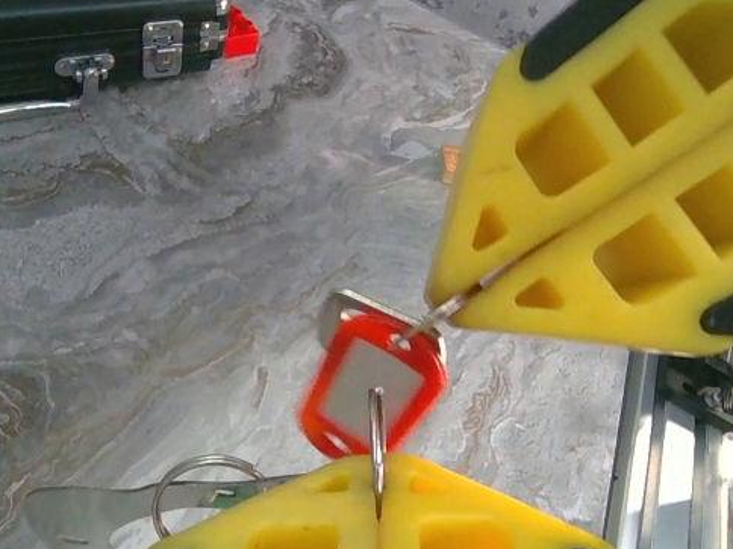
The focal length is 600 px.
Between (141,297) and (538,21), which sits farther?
(538,21)

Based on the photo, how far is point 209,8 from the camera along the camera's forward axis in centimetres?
39.3

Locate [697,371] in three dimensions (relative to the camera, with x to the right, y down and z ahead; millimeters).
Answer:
(222, 65, 397)

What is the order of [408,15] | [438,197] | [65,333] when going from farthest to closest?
[408,15] → [438,197] → [65,333]

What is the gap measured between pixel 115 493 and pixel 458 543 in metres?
0.230

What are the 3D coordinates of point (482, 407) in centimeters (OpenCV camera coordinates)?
(6.6, 7.6, 34.0)

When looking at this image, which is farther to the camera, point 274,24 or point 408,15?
point 408,15

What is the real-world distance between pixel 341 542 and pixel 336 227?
0.331m

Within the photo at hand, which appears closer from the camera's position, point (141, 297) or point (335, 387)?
point (335, 387)

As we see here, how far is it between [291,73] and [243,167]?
12.3cm

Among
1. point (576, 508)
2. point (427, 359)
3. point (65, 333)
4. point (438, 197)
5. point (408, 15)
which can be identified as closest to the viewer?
point (427, 359)

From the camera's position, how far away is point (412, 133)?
0.479 meters

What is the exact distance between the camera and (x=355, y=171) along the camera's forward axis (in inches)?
16.93

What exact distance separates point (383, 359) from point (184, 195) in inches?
11.51

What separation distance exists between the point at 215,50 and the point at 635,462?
0.387 meters

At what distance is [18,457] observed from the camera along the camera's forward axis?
0.256 m

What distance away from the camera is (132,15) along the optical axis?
0.365 m

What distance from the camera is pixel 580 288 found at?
8.4 centimetres

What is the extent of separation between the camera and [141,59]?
1.279 feet

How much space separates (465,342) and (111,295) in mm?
205

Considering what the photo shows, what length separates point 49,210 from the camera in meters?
0.335

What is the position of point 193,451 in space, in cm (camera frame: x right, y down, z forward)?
(-8.2, 8.3, 27.9)

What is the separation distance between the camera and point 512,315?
8.8 centimetres
